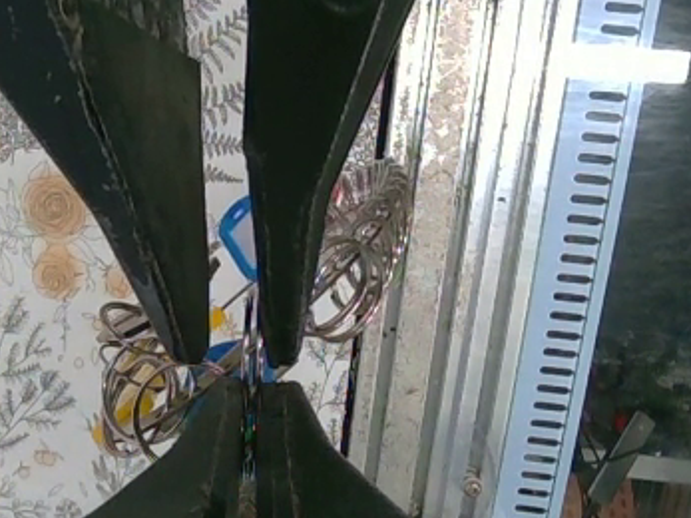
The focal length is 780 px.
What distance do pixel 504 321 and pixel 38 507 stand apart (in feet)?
1.027

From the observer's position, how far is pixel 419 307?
448 millimetres

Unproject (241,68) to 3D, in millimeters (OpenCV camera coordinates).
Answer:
(-57, -104, 424)

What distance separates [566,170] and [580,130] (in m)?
0.022

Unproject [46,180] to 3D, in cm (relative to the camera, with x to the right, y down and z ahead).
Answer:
(-17.3, -4.6, 43.6)

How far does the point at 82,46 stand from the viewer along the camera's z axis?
0.291ft

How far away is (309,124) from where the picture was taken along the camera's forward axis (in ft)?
0.319

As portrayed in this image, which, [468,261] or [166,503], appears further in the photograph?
[468,261]

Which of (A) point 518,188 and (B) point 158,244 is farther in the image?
(A) point 518,188

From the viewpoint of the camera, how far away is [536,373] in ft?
1.485

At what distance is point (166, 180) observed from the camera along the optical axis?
4.70 inches

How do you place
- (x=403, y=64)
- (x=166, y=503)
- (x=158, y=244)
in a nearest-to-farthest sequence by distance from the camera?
(x=166, y=503) → (x=158, y=244) → (x=403, y=64)

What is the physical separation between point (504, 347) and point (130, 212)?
36.5 centimetres

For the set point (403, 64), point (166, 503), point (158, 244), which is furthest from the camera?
point (403, 64)

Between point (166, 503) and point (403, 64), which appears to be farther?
point (403, 64)

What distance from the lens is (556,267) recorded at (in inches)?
17.40

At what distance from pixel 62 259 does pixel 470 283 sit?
23.7 centimetres

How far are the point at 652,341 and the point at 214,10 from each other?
0.994 ft

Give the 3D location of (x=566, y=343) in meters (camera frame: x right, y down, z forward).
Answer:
(0.123, 0.048, 0.449)

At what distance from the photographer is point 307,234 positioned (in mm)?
113

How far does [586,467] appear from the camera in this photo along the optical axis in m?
0.463

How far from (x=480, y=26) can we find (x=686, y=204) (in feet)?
0.477

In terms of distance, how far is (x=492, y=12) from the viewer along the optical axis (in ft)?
1.374
